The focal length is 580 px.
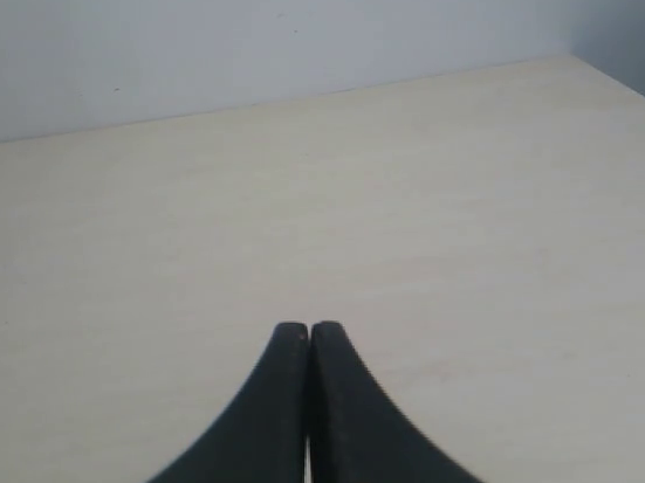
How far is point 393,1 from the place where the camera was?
646 mm

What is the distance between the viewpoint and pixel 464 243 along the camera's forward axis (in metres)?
0.442

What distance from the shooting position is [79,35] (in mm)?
601

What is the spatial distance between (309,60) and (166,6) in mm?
170

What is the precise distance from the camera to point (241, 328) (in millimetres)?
386

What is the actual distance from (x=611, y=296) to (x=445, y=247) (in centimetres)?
11.3

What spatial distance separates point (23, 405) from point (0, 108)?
42.1 cm

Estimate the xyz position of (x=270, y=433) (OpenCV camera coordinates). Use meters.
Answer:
(-0.007, 0.025, 0.078)

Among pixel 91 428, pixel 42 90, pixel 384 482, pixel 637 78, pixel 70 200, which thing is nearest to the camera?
pixel 384 482

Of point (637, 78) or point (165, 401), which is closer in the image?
point (165, 401)

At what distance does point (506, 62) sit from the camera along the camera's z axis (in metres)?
0.726

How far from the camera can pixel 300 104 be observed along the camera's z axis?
26.70 inches

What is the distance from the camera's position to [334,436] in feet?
0.258

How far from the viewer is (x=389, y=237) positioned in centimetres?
45.4

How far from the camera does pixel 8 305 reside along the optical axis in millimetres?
418

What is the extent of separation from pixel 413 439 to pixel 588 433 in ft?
0.900

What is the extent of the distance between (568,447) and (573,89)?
471 millimetres

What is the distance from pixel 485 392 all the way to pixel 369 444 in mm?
278

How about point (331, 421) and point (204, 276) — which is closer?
point (331, 421)

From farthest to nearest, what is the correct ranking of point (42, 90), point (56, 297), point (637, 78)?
point (637, 78)
point (42, 90)
point (56, 297)

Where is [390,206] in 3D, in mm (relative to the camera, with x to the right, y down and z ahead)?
(58, -30, 489)

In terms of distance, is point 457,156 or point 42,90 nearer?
point 457,156

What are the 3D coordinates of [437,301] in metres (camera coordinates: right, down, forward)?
(0.077, 0.040, 0.395)
